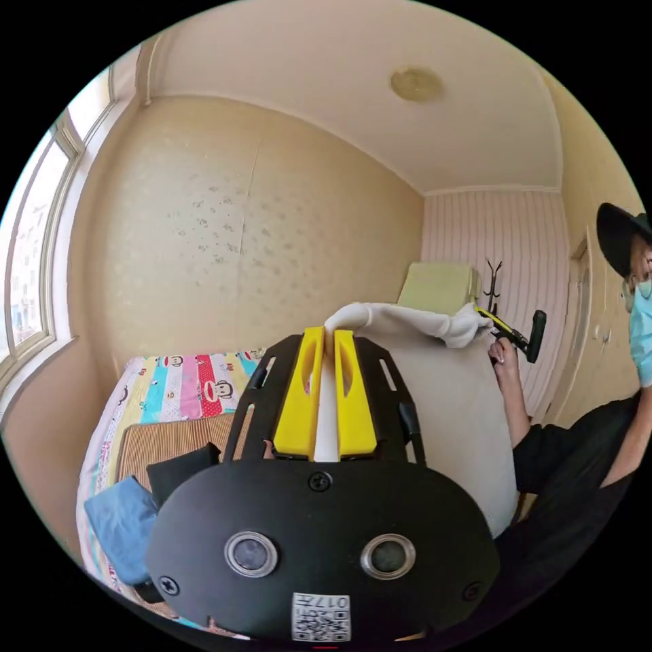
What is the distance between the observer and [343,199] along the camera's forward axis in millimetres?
1751

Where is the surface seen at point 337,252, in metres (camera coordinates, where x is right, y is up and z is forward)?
(0.093, 0.837, 1.885)

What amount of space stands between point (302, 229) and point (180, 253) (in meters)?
1.060

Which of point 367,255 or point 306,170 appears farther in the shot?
point 367,255

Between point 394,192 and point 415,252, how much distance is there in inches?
38.53

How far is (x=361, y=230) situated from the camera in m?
1.991

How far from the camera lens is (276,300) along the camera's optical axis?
65.06 inches

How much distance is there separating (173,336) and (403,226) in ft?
9.887

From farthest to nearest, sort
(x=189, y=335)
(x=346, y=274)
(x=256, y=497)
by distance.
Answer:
(x=346, y=274)
(x=189, y=335)
(x=256, y=497)

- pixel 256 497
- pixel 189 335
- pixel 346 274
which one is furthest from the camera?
pixel 346 274

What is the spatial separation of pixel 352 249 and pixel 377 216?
0.643 m

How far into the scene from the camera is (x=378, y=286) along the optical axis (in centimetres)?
235.6

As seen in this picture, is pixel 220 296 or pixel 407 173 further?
pixel 407 173

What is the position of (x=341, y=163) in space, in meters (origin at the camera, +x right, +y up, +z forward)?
(0.143, 1.859, 1.609)

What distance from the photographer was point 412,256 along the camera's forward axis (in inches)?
104.22

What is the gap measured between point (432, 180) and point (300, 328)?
9.565ft

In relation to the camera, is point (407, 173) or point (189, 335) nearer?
point (189, 335)

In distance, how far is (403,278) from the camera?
2.614 metres

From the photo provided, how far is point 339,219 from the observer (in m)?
1.793

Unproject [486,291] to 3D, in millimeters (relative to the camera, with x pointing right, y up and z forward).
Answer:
(2113, 554, 2016)

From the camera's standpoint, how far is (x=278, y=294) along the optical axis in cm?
164.9

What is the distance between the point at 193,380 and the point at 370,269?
2096mm

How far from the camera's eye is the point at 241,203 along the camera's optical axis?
4.068ft
